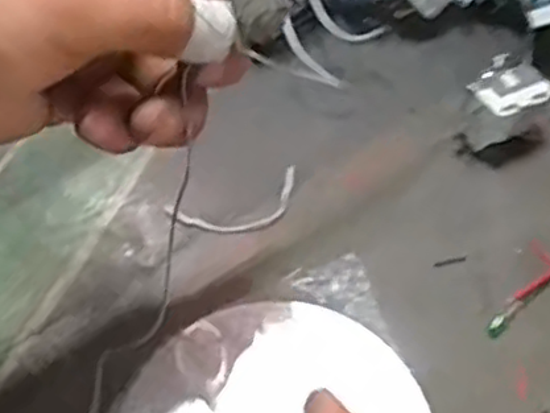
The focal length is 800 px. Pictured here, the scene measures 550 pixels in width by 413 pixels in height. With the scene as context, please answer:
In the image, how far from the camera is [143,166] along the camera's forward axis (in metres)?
0.37

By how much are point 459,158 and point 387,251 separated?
0.06 meters

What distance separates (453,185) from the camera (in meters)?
0.39

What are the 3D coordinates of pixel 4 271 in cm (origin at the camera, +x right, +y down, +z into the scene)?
(-11.8, 2.8, 35.4)

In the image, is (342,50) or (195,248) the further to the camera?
(342,50)

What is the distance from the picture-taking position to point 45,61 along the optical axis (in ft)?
0.65

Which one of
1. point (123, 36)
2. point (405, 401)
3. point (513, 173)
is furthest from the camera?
point (513, 173)

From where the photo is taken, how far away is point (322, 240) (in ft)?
1.19

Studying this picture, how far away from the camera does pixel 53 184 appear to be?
37.1cm

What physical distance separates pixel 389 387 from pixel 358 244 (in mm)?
69

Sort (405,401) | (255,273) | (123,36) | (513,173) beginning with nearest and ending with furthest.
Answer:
1. (123,36)
2. (405,401)
3. (255,273)
4. (513,173)

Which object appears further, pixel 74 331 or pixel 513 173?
pixel 513 173

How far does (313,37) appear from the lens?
417 mm

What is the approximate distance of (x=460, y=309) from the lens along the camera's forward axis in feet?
1.18

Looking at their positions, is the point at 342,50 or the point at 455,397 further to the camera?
the point at 342,50

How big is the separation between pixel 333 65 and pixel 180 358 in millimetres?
173

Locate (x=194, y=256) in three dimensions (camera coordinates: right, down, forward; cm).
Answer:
(-3.5, 2.2, 35.6)

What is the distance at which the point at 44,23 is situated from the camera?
0.19m

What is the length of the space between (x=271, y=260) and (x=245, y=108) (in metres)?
0.09

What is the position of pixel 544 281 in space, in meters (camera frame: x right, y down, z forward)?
(0.120, 0.033, 0.365)

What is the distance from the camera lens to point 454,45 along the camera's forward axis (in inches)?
16.75

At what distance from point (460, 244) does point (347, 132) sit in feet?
0.25

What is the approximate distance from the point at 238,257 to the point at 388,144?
0.317 ft
